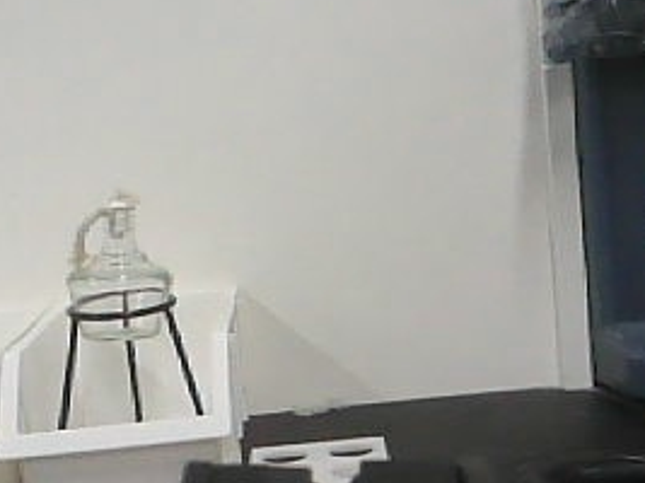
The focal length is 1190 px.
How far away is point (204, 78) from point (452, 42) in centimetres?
20.8

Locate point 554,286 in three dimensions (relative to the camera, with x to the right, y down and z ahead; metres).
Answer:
(0.198, 0.038, 1.018)

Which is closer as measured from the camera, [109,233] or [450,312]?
[109,233]

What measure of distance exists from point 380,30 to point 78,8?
247mm

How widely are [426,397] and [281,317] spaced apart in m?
0.143

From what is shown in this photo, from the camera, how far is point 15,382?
0.819 meters

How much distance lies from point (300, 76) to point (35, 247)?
10.41 inches

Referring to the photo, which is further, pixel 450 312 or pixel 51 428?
pixel 450 312

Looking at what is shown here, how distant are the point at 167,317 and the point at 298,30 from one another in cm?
26.9

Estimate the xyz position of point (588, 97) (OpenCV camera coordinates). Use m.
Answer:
(0.215, -0.116, 0.967)

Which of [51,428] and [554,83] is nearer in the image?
[51,428]

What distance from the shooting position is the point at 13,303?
3.326 ft

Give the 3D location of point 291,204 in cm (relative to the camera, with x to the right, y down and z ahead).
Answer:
(-2.6, -3.1, 100.7)

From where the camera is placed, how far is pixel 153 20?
98.2cm

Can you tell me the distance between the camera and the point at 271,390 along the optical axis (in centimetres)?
103.0

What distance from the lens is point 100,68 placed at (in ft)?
3.237

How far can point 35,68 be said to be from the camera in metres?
0.985

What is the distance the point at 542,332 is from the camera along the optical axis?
3.364 feet

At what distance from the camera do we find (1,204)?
3.285 ft

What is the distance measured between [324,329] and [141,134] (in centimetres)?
22.6

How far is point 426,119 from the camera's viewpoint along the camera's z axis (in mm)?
998
